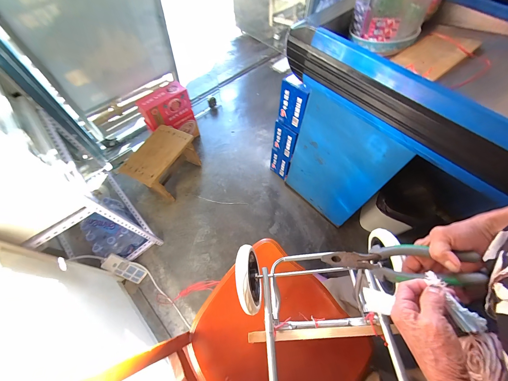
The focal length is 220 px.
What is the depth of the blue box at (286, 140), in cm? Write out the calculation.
Opposite edges: (276, 120), (290, 159)
Real span: about 20.8 cm
Span in the image = sqrt((290 - 276)^2 + (159 - 120)^2) = 41 px
Depth = focal length * real span / span in the image = 220 * 20.8 / 41 = 111.6 cm
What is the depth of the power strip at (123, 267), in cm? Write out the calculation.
Opposite edges: (103, 259), (144, 277)
Real span: about 21.1 cm
Span in the image = sqrt((144 - 103)^2 + (277 - 259)^2) = 45 px
Depth = focal length * real span / span in the image = 220 * 21.1 / 45 = 103.2 cm
